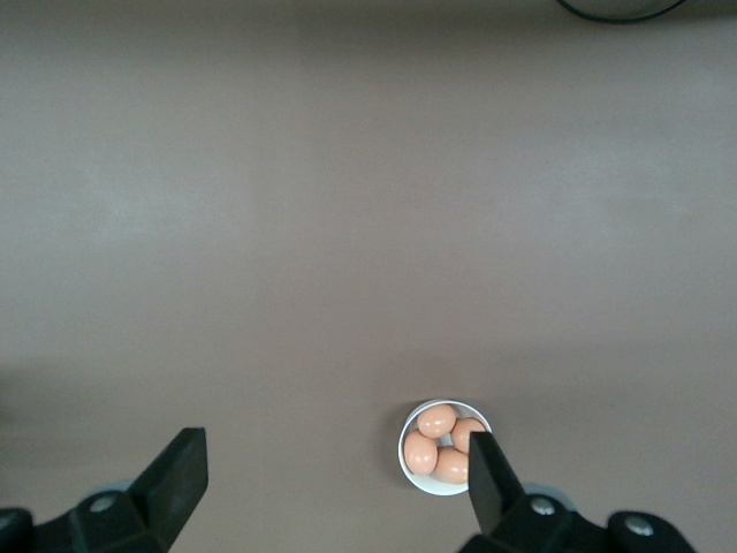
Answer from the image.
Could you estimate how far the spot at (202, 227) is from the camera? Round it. 56 centimeters
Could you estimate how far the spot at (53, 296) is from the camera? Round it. 55 centimeters
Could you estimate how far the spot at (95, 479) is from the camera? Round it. 57 centimeters
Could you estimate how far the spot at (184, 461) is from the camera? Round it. 13 centimeters
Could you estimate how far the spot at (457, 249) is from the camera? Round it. 57 centimeters
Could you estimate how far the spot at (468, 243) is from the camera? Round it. 57 centimeters
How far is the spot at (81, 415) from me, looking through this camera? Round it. 56 centimeters
